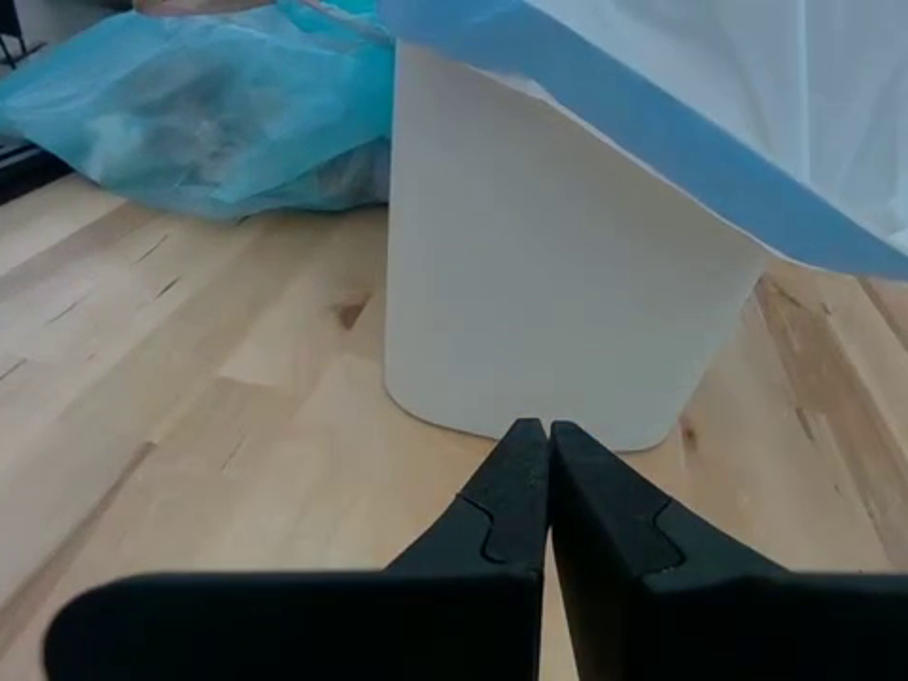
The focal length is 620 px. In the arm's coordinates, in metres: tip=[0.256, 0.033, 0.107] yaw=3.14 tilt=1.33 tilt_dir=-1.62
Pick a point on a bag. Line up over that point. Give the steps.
Bag: pixel (218, 112)
Going straight down, the gripper lands: below the image
Error right in the image ≈ -0.178 m
Error up in the image ≈ 0.310 m
Image right, in the arm's axes = (cos(yaw), sin(yaw)) = (cos(3.14), sin(3.14)) = (-1.000, 0.002)
Image up, in the arm's axes = (-sin(yaw), cos(yaw)) = (-0.002, -1.000)
Move = error right × image right + error up × image up = -0.178 × (-1.000, 0.002) + 0.310 × (-0.002, -1.000) = (0.177, -0.310) m
Goal = tip + move = (0.256, 0.033) + (0.177, -0.310) = (0.433, -0.277) m
Length of the move = √(0.177² + (-0.310)²) = 0.357 m
Lined up before the move (within 0.02 m)? 0.357 ≥ 0.02, so no
